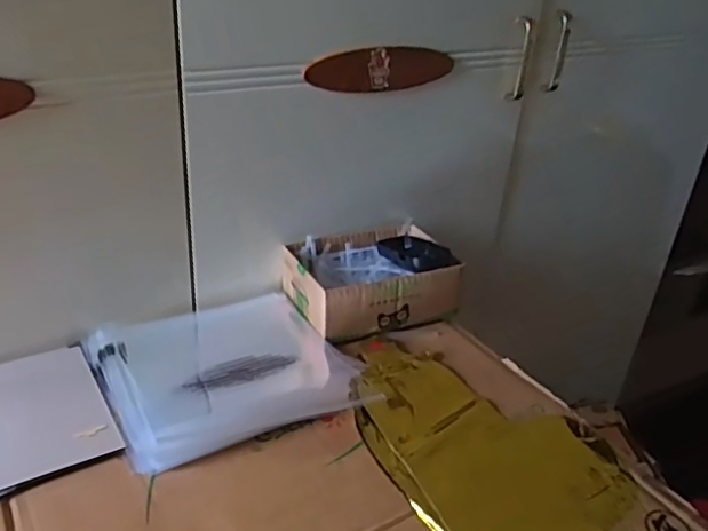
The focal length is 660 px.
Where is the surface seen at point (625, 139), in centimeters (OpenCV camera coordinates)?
(51.5, -24.0, 126.2)

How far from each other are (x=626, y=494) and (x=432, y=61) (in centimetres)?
51.4

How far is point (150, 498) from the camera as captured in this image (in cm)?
56.0

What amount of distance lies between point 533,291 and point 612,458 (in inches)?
31.83

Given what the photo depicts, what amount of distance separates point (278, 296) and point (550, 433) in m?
0.356

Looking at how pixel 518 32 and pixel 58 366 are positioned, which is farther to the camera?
pixel 518 32

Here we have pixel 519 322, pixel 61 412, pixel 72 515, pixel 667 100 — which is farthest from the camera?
pixel 519 322

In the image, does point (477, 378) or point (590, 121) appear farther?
point (590, 121)

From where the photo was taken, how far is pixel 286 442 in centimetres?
62.8

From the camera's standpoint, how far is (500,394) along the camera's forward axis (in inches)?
28.09

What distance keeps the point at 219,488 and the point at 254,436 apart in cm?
6.7

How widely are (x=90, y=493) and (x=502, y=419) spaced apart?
1.296 ft

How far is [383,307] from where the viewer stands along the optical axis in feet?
2.519

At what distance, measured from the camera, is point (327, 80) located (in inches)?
28.60

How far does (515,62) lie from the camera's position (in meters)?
0.853

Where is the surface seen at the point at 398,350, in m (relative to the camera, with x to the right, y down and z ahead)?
(0.052, 0.099, 0.769)

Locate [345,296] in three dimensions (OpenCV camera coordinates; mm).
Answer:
(-9, 35, 734)

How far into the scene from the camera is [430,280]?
779mm

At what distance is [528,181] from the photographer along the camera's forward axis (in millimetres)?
1376

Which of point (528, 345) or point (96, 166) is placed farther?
point (528, 345)

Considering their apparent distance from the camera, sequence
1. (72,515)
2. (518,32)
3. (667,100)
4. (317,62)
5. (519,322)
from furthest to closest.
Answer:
(519,322) > (667,100) > (518,32) > (317,62) > (72,515)

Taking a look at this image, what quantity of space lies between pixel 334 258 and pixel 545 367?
829mm

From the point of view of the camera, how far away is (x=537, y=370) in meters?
1.502
